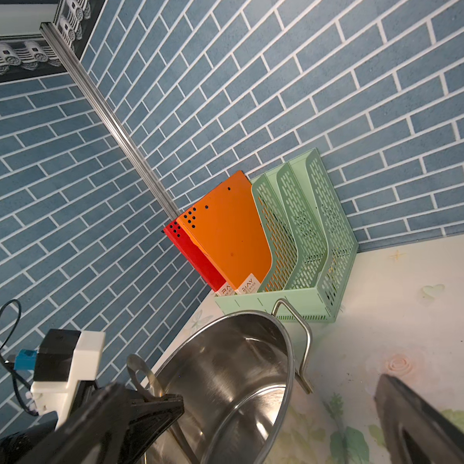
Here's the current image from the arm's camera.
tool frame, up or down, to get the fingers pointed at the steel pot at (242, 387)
down
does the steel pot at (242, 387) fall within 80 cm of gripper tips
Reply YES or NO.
YES
